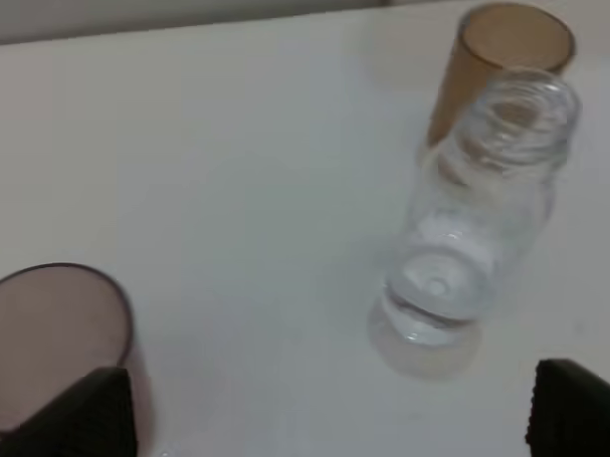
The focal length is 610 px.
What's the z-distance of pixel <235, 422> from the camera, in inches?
11.3 in
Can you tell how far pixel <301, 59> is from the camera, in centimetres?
46.2 cm
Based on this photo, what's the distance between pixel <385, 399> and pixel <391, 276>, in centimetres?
7.2 cm
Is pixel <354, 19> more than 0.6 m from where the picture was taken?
no
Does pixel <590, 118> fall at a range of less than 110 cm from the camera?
yes
